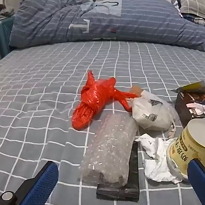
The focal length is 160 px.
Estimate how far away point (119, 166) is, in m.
0.215
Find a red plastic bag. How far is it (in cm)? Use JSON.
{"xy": [95, 99], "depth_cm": 30.6}
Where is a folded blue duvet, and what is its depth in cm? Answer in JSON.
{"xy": [113, 21], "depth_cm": 78.3}
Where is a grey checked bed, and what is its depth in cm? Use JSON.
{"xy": [25, 94], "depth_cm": 40.2}
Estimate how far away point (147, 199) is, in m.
0.207
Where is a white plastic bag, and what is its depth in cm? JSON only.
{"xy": [150, 112], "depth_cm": 28.8}
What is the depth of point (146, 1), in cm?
80.2
